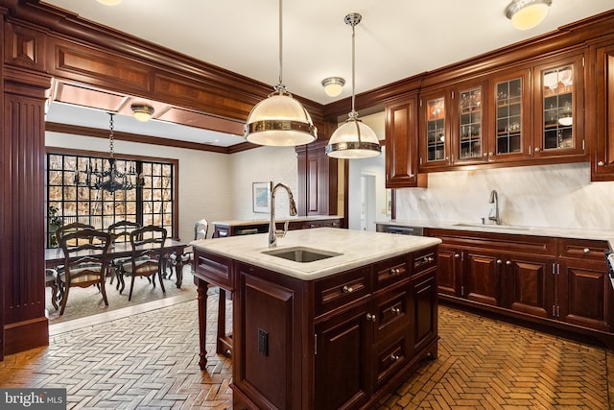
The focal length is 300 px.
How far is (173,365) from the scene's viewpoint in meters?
2.23

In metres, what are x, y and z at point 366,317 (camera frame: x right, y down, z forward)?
(0.33, 0.62, 1.64)

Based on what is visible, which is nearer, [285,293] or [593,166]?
[285,293]

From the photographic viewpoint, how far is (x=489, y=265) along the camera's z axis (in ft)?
9.93

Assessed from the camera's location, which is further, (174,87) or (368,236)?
(174,87)

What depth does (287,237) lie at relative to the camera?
2.44m

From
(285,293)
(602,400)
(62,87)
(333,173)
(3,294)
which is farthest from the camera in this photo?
(333,173)

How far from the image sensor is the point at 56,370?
216cm

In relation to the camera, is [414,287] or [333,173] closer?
[414,287]

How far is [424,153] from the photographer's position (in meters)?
3.81

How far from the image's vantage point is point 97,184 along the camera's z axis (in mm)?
4996

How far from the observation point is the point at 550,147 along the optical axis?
9.46 feet

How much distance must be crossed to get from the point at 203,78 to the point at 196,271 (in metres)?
2.38

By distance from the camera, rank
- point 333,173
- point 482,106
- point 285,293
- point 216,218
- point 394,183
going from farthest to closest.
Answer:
point 216,218 → point 333,173 → point 394,183 → point 482,106 → point 285,293

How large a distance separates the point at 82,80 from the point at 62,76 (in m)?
0.14

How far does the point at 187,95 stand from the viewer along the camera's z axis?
10.9 ft

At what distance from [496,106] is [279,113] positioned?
2686 millimetres

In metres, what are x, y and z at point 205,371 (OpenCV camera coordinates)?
(-0.75, 1.23, 2.18)

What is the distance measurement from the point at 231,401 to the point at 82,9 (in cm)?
320

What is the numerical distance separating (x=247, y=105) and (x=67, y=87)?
185 centimetres

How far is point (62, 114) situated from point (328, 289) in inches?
231

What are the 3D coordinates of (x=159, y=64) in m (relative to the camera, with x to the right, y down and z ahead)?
(-1.55, -1.47, 3.10)

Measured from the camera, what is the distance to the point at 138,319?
123 inches
